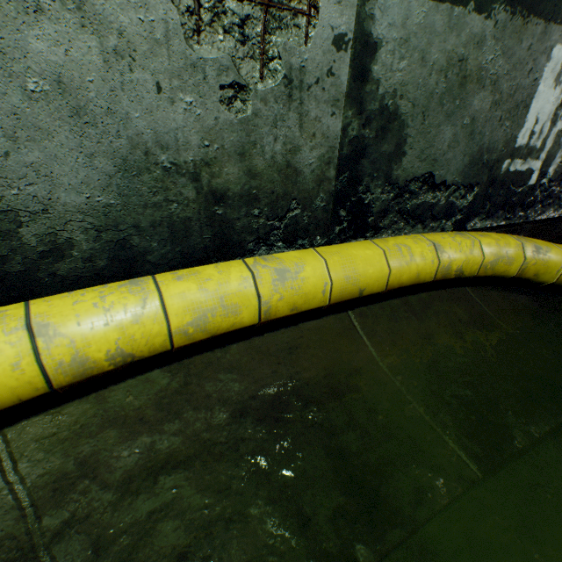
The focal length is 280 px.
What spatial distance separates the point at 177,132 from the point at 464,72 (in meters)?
2.08

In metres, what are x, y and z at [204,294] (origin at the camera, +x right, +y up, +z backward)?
(-0.38, -0.07, -1.40)

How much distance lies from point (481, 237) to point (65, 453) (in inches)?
119

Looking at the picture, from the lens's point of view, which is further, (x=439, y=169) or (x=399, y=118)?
(x=439, y=169)

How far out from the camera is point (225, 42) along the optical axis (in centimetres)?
135

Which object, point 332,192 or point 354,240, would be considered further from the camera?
point 354,240

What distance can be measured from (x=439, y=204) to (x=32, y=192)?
2.83 m

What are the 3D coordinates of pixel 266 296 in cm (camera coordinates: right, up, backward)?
(-8, -8, -153)

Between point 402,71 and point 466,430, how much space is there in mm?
2200

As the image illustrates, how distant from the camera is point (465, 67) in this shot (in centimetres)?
200

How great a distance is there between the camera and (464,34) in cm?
188

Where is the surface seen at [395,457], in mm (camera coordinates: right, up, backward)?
(559, -863, -1371)

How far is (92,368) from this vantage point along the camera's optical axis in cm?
118

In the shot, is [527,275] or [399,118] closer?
[399,118]

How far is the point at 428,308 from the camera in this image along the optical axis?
7.45 ft

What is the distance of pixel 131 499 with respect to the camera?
1133 mm

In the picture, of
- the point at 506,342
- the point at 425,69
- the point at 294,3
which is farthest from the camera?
the point at 506,342

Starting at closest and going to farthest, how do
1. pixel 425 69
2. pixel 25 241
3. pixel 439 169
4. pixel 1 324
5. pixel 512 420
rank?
pixel 1 324, pixel 25 241, pixel 512 420, pixel 425 69, pixel 439 169

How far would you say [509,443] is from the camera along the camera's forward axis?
1471 mm

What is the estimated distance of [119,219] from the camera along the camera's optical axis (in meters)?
1.42

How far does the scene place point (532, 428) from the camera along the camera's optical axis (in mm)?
1552

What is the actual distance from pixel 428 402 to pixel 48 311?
1.97m

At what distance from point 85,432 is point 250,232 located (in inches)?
52.9
